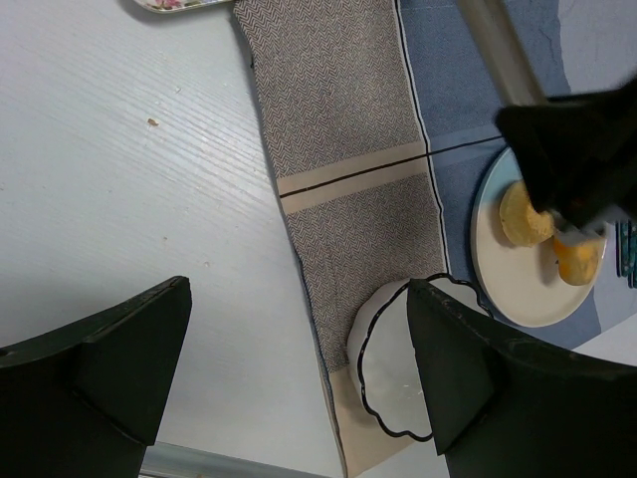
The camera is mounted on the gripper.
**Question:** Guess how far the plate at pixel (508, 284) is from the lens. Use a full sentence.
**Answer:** From the lens, the plate at pixel (508, 284) is about 40.3 cm away.

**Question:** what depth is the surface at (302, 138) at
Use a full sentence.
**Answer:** The surface at (302, 138) lies at roughly 30.5 cm from the camera.

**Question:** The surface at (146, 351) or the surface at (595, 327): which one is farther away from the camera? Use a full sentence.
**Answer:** Of the surface at (146, 351) and the surface at (595, 327), the more remote from the camera is the surface at (595, 327).

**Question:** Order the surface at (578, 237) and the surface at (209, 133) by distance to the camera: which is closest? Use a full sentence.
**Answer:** Of the surface at (578, 237) and the surface at (209, 133), the one in front from the camera's view is the surface at (578, 237).

